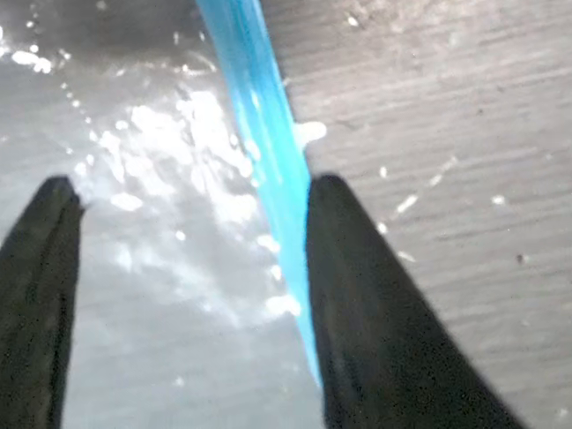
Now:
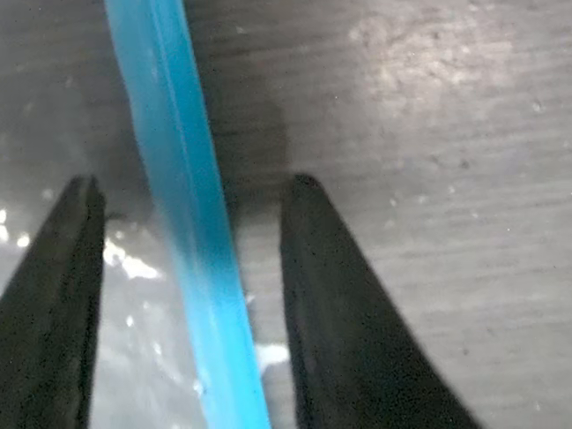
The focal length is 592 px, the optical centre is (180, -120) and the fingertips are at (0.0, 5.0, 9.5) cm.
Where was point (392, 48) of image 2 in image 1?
out of view
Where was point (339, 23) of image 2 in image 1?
out of view
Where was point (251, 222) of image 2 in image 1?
[281, 11]
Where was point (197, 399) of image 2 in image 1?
[248, 171]
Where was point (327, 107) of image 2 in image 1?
out of view
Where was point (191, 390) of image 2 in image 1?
[242, 165]
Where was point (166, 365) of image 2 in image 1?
[218, 147]
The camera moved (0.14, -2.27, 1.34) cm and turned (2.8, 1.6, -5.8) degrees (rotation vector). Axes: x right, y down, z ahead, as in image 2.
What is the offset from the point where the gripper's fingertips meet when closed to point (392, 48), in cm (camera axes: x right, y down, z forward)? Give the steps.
Same point in image 1: out of view, so can't triangulate
Depth ≈ 9.1 cm
Right of the camera ≈ 3.3 cm
Down from the camera ≈ 2.4 cm
Offset = (right, down, depth) − fingertips = (3.3, 2.4, 9.1) − (0.0, 5.0, 9.5) = (3.3, -2.6, -0.4) cm
Between the fingers? no
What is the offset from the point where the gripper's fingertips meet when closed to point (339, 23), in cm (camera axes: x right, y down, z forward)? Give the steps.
Same point in image 1: out of view, so can't triangulate
Depth ≈ 9.0 cm
Right of the camera ≈ 2.4 cm
Down from the camera ≈ 2.0 cm
Offset = (right, down, depth) − fingertips = (2.4, 2.0, 9.0) − (0.0, 5.0, 9.5) = (2.4, -3.0, -0.5) cm
Between the fingers? no
